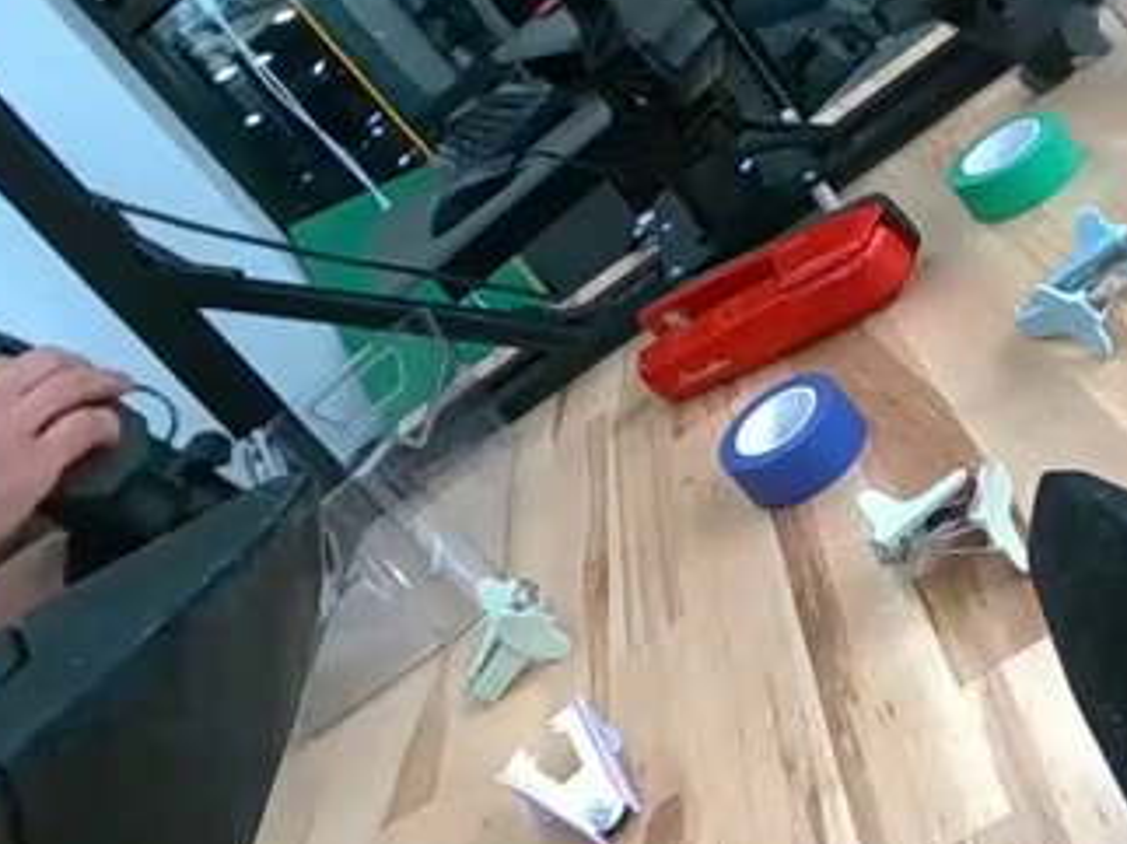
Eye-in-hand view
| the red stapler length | 0.170 m |
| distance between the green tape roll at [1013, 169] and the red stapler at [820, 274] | 0.105 m |
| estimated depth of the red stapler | 0.581 m |
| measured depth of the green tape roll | 0.551 m |
